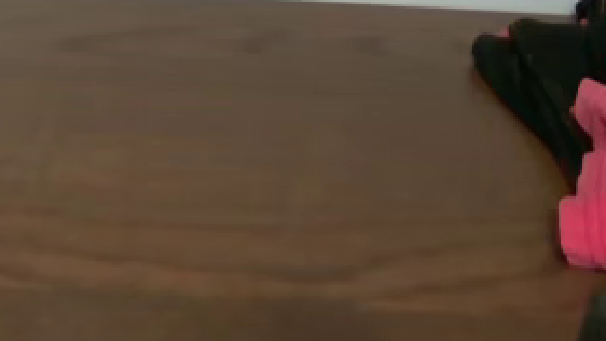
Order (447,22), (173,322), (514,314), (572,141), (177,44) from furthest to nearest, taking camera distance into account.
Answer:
(447,22)
(177,44)
(572,141)
(514,314)
(173,322)

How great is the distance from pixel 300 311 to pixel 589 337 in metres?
0.232

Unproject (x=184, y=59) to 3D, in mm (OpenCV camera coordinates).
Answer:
(-86, -81, 499)

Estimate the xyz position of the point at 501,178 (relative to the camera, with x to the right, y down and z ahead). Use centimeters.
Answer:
(11.3, 0.3, 42.2)

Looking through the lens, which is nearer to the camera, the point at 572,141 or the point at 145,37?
the point at 572,141

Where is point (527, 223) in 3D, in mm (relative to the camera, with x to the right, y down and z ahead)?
(118, 27, 391)

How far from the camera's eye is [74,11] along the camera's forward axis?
1.792 ft

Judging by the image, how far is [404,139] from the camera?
1.454 ft

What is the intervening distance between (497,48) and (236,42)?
7.56 inches

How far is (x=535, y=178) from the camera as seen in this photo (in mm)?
425

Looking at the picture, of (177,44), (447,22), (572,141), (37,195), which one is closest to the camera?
(37,195)

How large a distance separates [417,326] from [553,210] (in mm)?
125

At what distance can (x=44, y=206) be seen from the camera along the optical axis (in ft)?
1.185

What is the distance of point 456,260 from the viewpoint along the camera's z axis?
14.27 inches

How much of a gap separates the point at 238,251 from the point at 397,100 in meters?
0.184

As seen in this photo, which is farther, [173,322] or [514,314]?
[514,314]

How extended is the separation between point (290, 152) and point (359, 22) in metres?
0.197

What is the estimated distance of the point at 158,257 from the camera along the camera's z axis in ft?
1.118

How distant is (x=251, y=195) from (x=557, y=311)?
0.159 meters

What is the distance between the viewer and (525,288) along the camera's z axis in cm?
35.3

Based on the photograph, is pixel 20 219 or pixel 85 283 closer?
pixel 85 283

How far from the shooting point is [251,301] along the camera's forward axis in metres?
0.326

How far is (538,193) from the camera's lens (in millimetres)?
414
